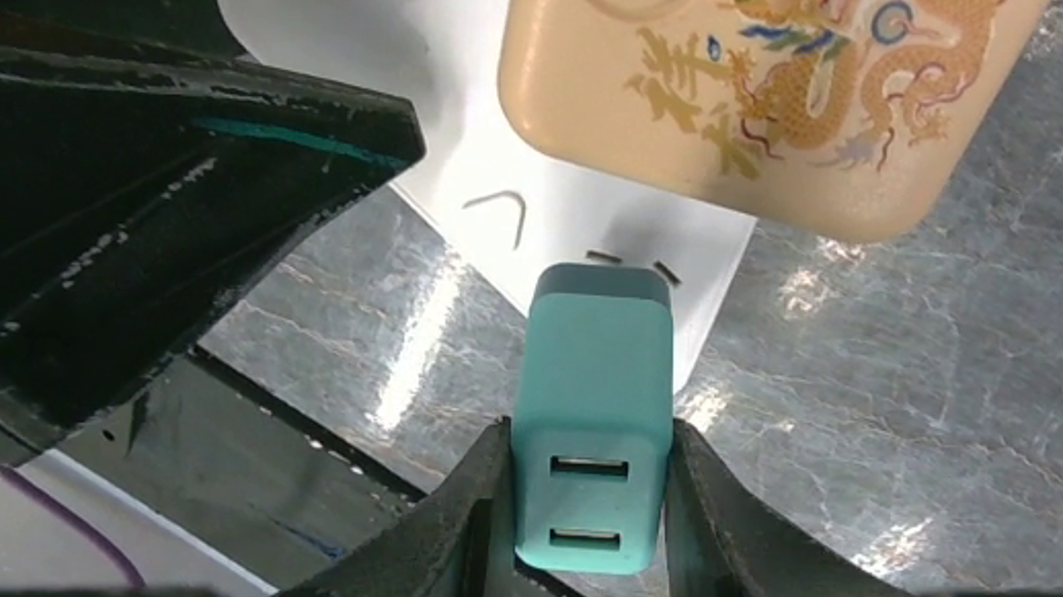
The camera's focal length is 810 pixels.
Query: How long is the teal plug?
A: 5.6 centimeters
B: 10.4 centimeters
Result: A
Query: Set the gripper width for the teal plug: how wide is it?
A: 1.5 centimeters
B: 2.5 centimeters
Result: B
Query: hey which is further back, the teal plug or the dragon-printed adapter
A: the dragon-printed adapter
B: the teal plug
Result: B
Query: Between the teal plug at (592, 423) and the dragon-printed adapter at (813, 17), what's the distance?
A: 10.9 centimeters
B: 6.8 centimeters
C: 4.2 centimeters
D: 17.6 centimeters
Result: B
